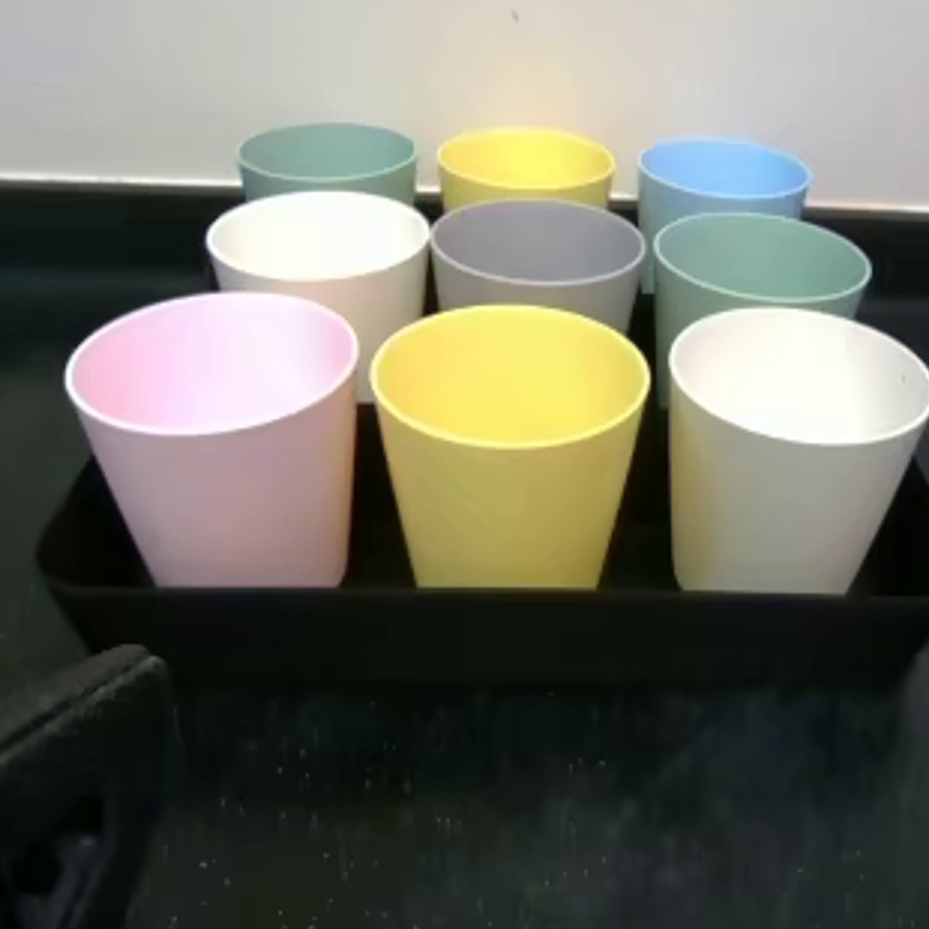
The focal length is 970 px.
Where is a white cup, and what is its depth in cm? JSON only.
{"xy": [801, 391], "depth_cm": 30.4}
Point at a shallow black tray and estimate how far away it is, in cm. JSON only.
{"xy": [370, 633], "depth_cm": 26.7}
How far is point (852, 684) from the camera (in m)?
0.29
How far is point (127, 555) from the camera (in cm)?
30.5
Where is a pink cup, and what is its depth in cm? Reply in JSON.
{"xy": [208, 382], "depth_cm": 29.0}
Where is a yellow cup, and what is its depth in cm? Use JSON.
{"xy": [507, 382], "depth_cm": 29.5}
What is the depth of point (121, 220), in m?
0.48
